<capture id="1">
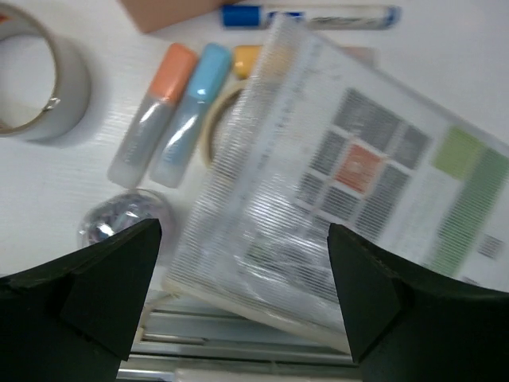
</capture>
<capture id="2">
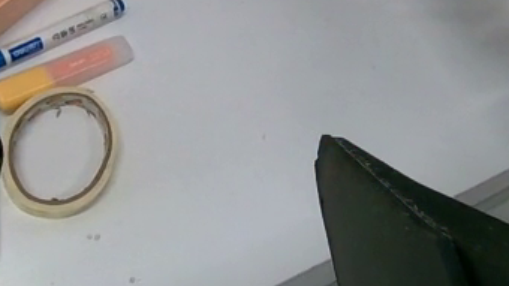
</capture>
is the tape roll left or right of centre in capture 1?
left
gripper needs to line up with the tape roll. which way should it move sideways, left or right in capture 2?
left
